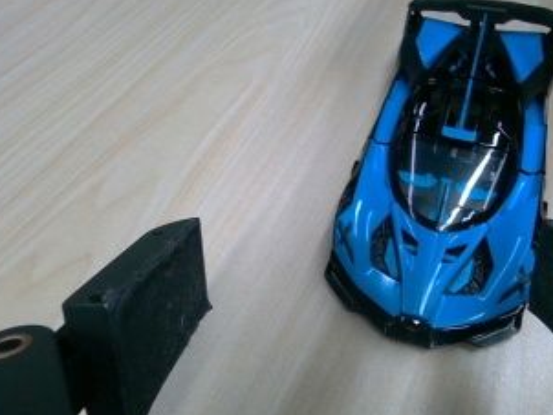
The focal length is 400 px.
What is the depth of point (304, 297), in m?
0.143
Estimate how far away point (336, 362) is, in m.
0.130
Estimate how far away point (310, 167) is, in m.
0.174
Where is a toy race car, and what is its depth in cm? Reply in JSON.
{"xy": [440, 212], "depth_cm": 13.1}
